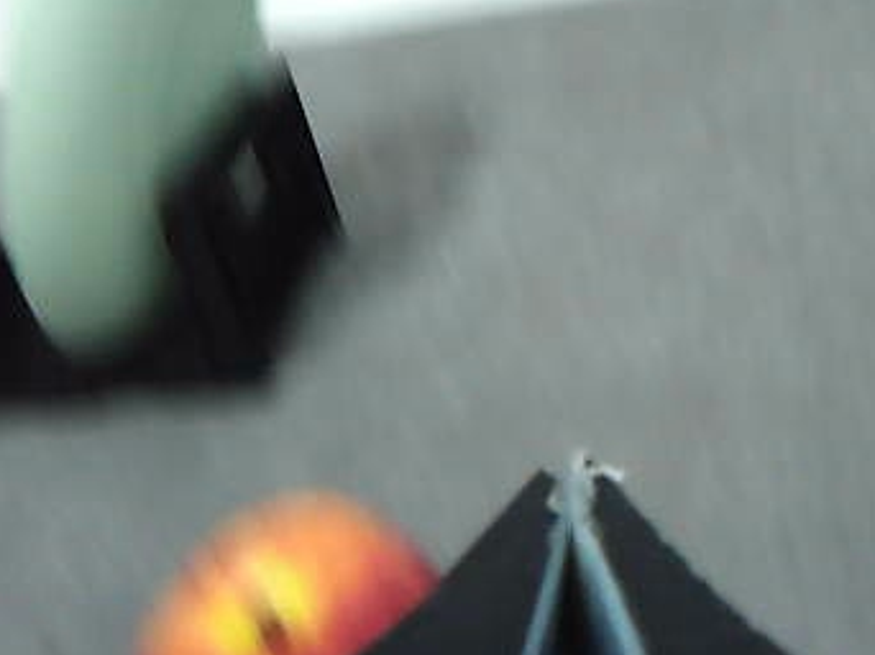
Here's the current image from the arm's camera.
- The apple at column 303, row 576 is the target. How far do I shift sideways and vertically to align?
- left 0.061 metres, down 0.082 metres
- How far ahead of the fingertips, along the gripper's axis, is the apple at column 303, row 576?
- 0.098 metres
